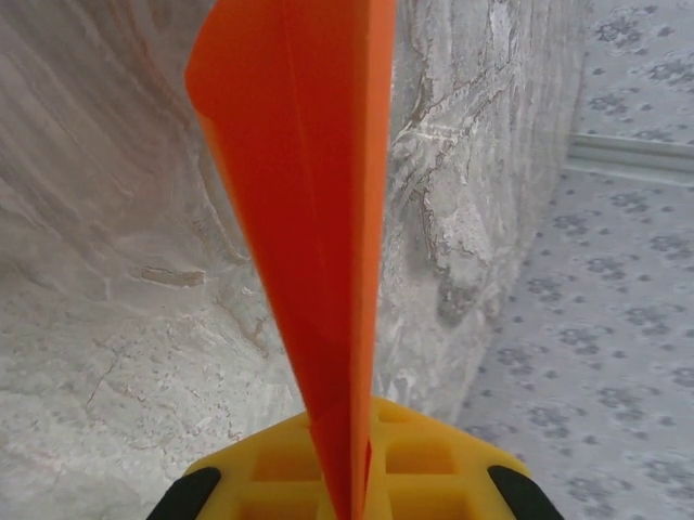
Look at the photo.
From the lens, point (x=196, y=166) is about 14.3cm away.
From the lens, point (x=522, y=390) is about 56.3cm away.
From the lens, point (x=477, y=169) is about 35.2cm away.
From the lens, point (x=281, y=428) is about 7.6cm away.
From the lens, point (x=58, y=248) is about 11.6cm away.
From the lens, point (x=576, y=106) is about 58.9cm away.
